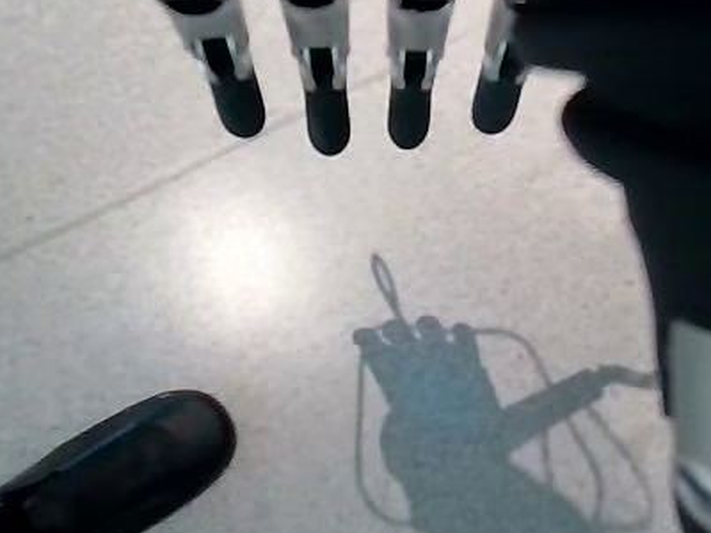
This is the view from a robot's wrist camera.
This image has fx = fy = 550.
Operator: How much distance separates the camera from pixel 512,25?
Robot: Measured from the camera, pixel 512,25 is 3.1 inches away.
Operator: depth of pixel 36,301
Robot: Measured from the camera, pixel 36,301 is 15.8 inches away.
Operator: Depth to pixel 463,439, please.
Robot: Pixel 463,439 lies at roughly 15.1 inches from the camera.
